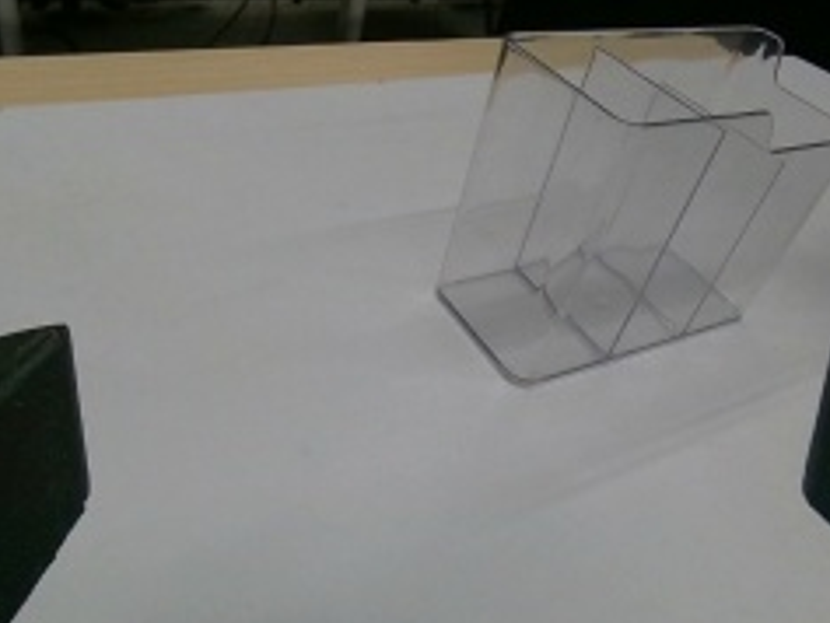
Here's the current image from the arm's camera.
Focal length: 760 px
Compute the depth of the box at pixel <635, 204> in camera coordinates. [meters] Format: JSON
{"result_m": 0.22}
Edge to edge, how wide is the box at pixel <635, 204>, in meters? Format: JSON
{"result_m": 0.13}
